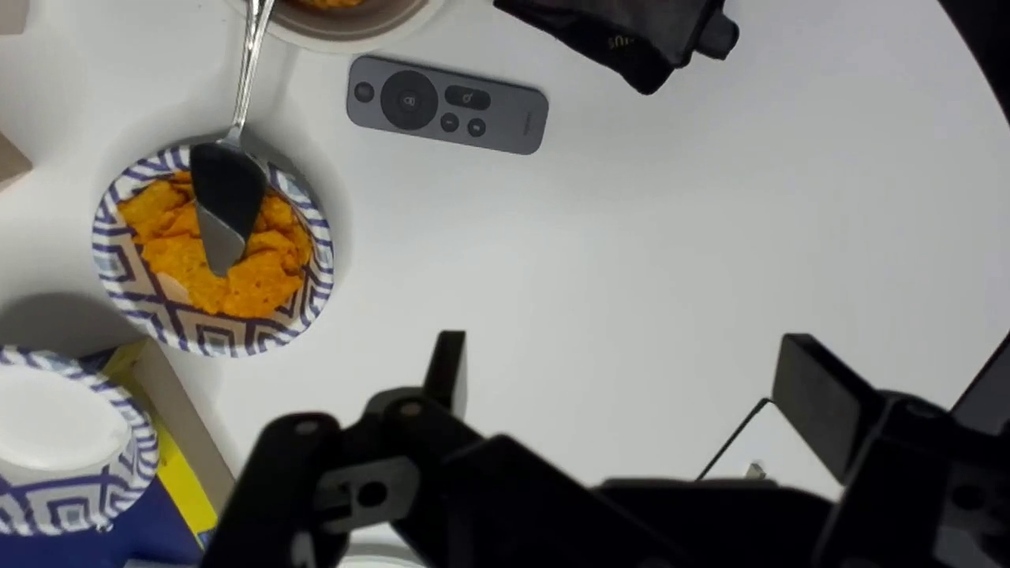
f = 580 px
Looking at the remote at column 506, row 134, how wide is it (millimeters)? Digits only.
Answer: 48
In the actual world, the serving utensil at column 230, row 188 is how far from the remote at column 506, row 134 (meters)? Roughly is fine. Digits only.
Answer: 0.19
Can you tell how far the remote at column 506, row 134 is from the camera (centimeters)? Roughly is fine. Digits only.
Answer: 42
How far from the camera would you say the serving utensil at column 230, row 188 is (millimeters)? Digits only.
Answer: 368
